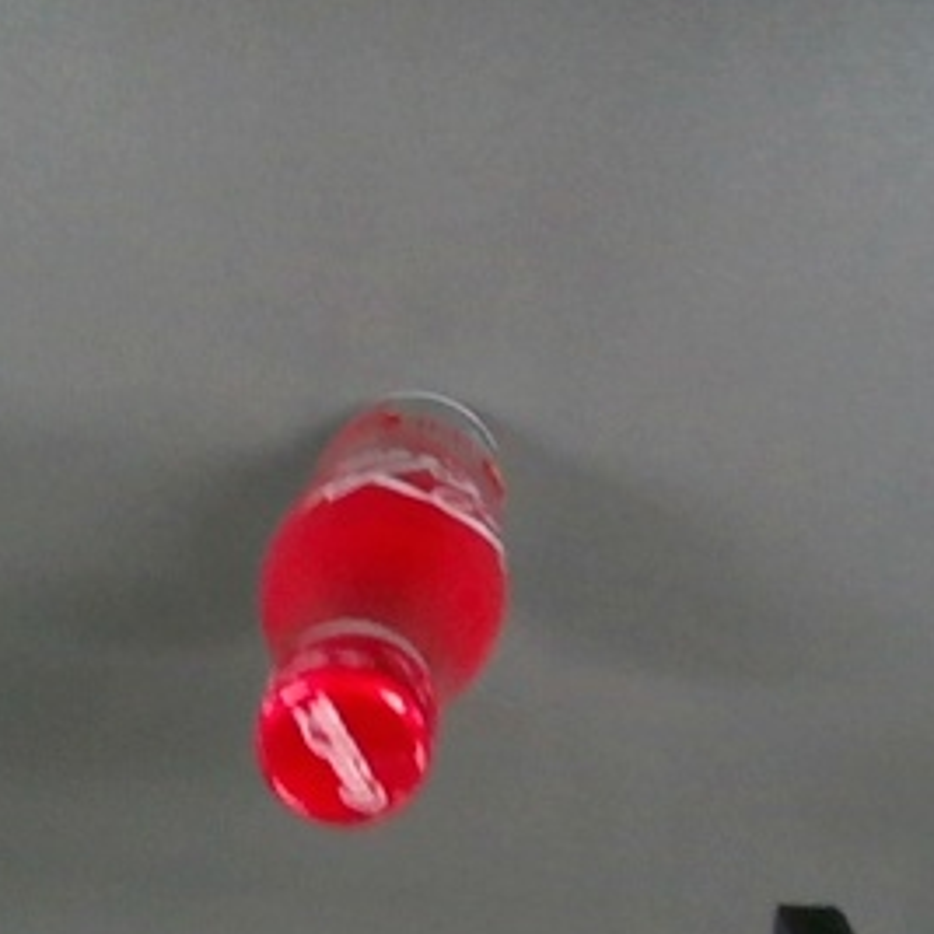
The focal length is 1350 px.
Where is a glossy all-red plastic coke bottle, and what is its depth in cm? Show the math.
Pixel: (386, 564)
Edges: (264, 610), (501, 610)
Size in the image = 501 - 264 = 237 px
True size ≈ 4.8 cm
Distance = focal length · true size / size in the image = 1350 · 4.8 / 237 = 27.3 cm
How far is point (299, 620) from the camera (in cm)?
24.5
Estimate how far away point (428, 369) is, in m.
0.382
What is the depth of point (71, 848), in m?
0.416
